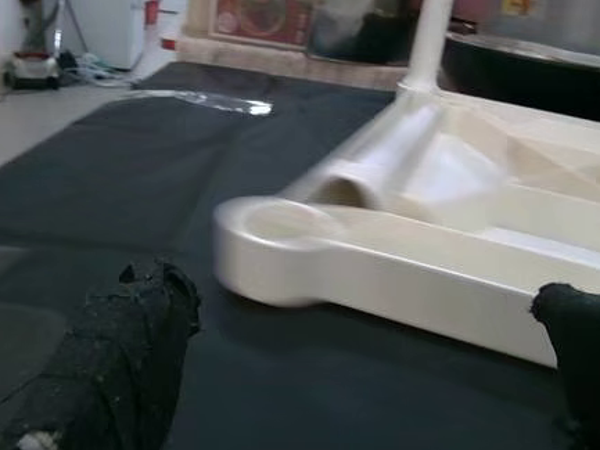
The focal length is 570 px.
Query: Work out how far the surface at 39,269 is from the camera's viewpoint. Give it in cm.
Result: 29.3 cm
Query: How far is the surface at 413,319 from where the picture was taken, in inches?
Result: 10.5 in
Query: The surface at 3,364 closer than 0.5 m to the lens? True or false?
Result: true
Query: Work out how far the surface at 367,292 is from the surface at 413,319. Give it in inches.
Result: 1.0 in
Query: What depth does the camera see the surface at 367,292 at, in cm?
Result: 26.6 cm
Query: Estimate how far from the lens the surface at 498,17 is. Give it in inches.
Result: 35.4 in
